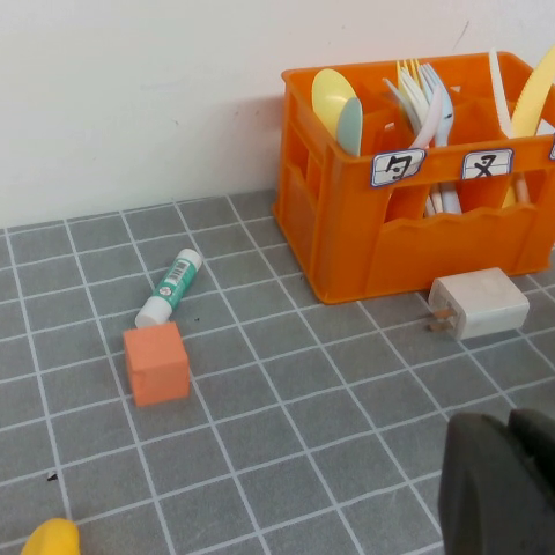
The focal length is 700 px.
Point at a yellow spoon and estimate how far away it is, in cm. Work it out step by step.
Position in the image: (332, 89)
Opposite edges: (319, 118), (340, 75)
Span in pixels = sqrt((340 - 319)^2 + (118 - 75)^2) = 48 px
Real span: about 3.5 cm
Distance from the camera = focal length * real span / span in pixels = 700 * 3.5 / 48 = 51.0 cm
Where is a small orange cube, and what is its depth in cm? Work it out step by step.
Position in the image: (157, 364)
Opposite edges: (150, 326), (164, 400)
Span in pixels = sqrt((164 - 150)^2 + (400 - 326)^2) = 75 px
Real span: about 5.0 cm
Distance from the camera = focal length * real span / span in pixels = 700 * 5.0 / 75 = 46.7 cm
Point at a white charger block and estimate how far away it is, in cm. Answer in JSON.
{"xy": [483, 300], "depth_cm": 51.6}
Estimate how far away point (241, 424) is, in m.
0.457
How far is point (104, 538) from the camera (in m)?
0.395
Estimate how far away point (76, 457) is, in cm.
43.4
